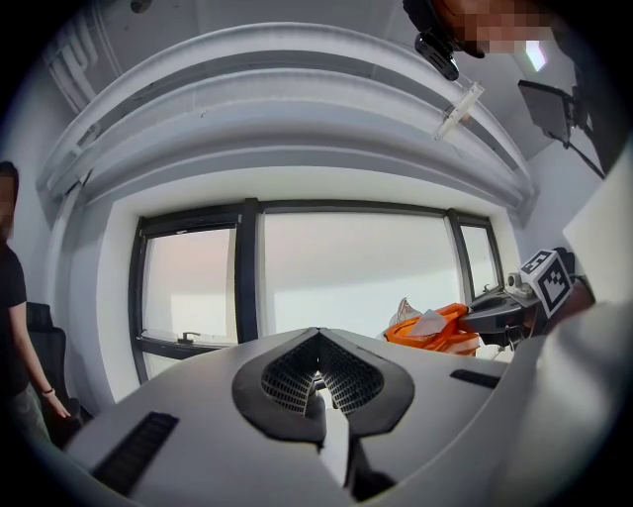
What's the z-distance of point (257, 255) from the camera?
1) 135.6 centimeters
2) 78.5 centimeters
2)
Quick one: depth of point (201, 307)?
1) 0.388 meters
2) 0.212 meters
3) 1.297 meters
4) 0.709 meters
4)
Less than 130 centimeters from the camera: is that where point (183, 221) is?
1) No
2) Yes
2)
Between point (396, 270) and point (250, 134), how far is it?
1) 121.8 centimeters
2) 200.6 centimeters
1)
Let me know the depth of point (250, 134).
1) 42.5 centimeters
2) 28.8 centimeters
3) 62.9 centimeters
3)
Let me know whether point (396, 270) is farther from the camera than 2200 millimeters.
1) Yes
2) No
2)
